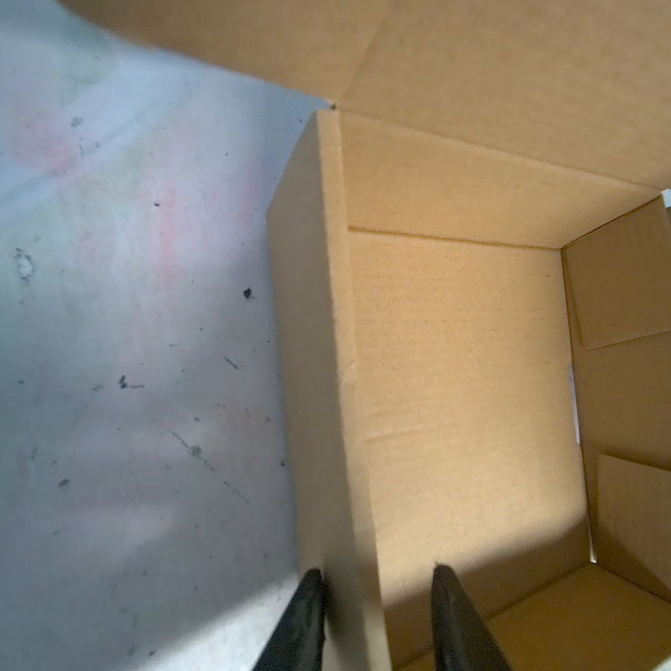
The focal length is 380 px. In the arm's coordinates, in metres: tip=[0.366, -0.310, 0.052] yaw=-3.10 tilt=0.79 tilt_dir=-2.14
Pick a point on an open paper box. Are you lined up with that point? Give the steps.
Open paper box: pixel (459, 378)
Spot straight below the gripper: (327, 536)
Gap right in the picture ≈ 0.057 m
Gap up in the picture ≈ 0.052 m
Picture right, in the arm's axes = (cos(yaw), sin(yaw)) = (cos(-3.10), sin(-3.10)) = (-0.999, -0.042)
Picture up, in the arm's axes = (-sin(yaw), cos(yaw)) = (0.042, -0.999)
Move = gap right × picture right + gap up × picture up = 0.057 × (-0.999, -0.042) + 0.052 × (0.042, -0.999) = (-0.055, -0.054) m
New position = tip + move = (0.366, -0.310) + (-0.055, -0.054) = (0.311, -0.364) m
Distance to move = √((-0.055)² + (-0.054)²) = 0.077 m
Lined up (within 0.02 m)? 0.077 ≥ 0.02, so no
